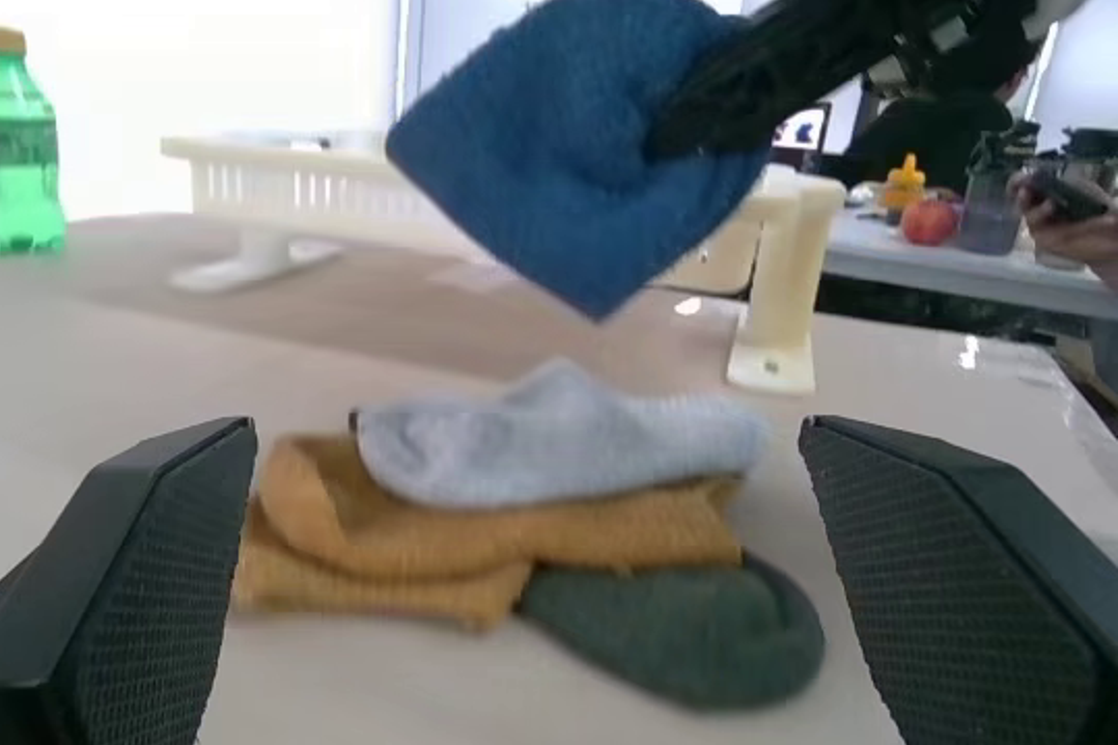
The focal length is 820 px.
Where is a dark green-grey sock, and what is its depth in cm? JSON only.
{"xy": [683, 631], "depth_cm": 21.5}
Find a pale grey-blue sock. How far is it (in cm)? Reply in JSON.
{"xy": [559, 445], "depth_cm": 28.1}
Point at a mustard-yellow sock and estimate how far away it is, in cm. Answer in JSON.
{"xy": [415, 536], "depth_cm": 24.2}
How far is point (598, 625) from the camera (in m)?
0.221
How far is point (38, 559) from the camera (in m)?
0.066
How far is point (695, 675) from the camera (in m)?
0.204
